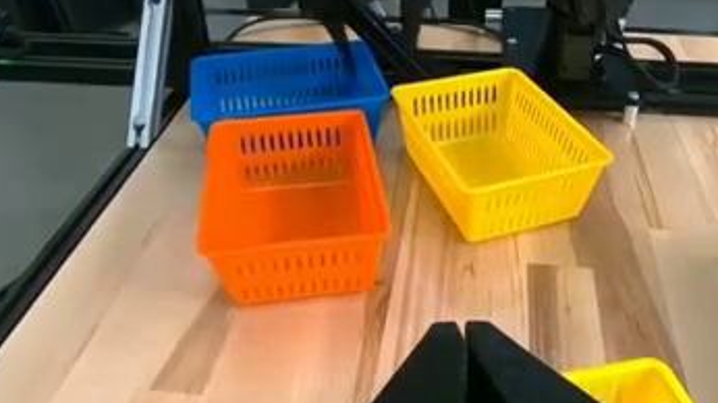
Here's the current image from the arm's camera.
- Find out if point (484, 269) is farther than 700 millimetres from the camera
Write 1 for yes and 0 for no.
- 0
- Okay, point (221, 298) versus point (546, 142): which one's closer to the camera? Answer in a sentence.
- The nearer to the camera, of point (221, 298) and point (546, 142), is point (221, 298).
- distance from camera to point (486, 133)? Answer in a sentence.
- Along the camera's viewing axis, point (486, 133) is 563 millimetres out.
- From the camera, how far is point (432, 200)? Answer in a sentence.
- The camera sees point (432, 200) at a depth of 514 millimetres.
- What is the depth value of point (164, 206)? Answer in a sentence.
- In camera coordinates, point (164, 206) has a depth of 523 millimetres.
